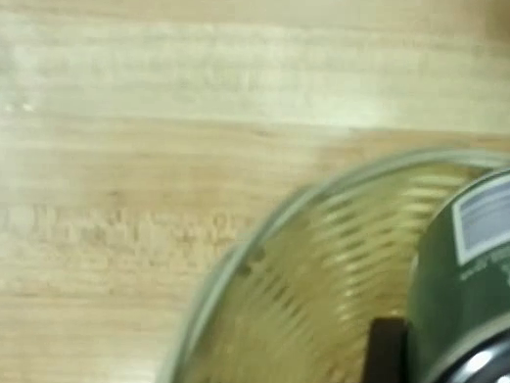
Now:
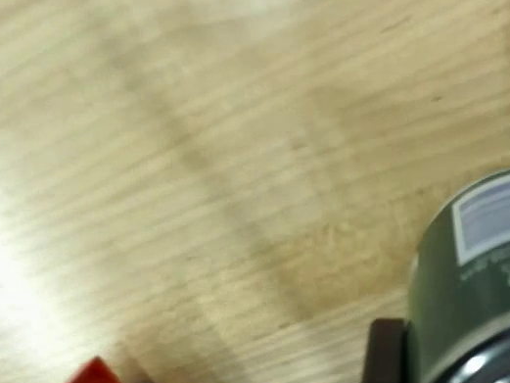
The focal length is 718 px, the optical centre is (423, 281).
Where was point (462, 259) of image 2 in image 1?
moved
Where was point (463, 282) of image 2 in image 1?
moved
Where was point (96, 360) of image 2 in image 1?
out of view
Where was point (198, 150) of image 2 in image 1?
out of view
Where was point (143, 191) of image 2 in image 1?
out of view
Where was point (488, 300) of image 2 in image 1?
moved
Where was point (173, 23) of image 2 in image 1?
out of view
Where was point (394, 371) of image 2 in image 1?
on the gripper
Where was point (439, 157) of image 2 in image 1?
out of view
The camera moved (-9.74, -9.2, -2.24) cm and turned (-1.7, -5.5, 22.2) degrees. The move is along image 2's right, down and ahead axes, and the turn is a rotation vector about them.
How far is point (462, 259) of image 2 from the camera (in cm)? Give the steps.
In image 1: it moved, so can't triangulate
Depth by eye ≈ 14.8 cm
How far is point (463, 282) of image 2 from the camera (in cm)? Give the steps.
In image 1: it moved, so can't triangulate
Depth by eye ≈ 14.1 cm
